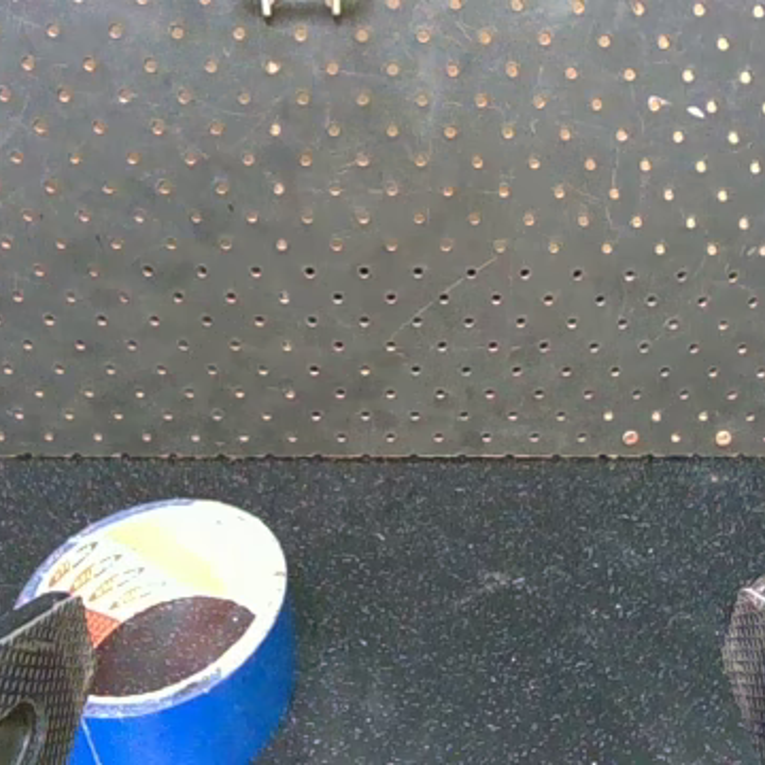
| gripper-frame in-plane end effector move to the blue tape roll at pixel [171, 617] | 98 millimeters left; 137 millimeters down. |
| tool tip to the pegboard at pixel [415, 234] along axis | 245 millimeters. |
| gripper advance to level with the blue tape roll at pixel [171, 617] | 125 millimeters. |
